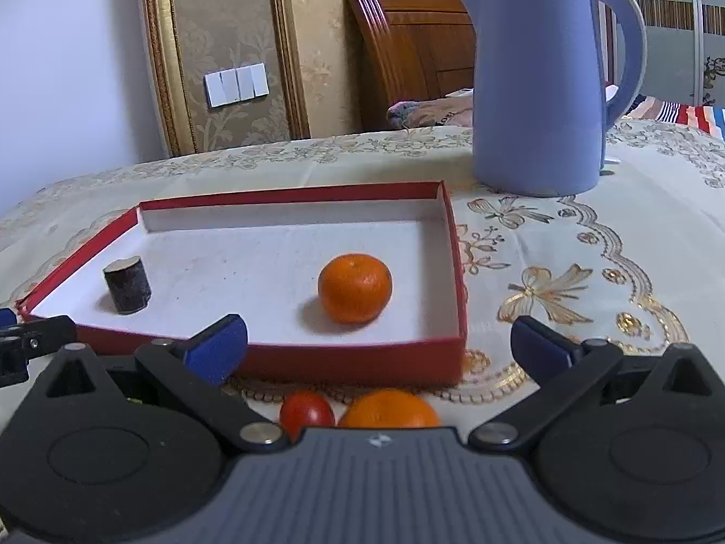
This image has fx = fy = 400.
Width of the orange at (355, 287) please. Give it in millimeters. about 43mm
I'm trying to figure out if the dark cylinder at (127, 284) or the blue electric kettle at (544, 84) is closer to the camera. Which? the dark cylinder
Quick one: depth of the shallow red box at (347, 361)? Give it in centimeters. about 17.6cm
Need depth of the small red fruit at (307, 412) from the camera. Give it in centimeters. about 15.3cm
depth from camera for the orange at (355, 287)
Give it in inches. about 8.7in
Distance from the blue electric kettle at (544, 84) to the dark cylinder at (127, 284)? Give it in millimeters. about 394mm
